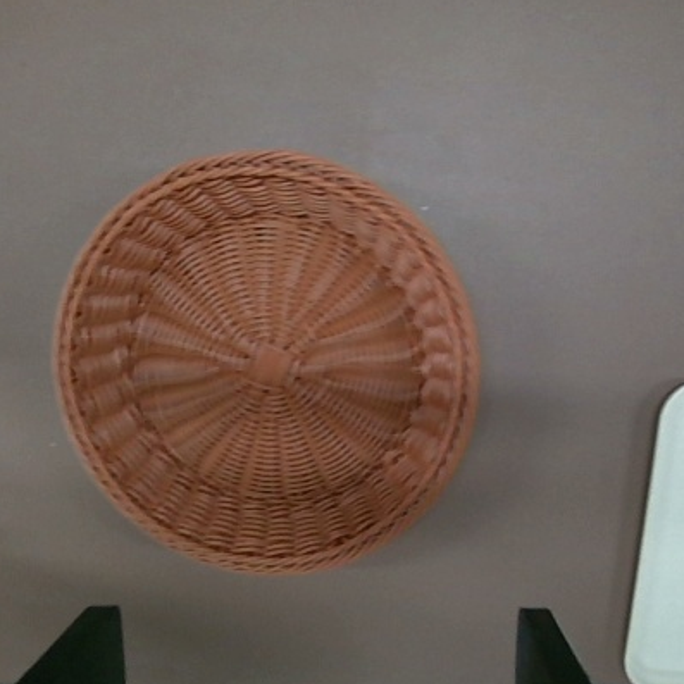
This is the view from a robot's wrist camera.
Relative to my gripper, is the basket at (269, 359) on the left or the right?
left
As viewed from the wrist camera, by how much is the basket at (269, 359) above or below the gripper's line, in cm? Number only. Positive means up.
+2.8
How far ahead, along the approach direction, is the basket at (269, 359) from the gripper fingers, in cm? Number only.
34.2
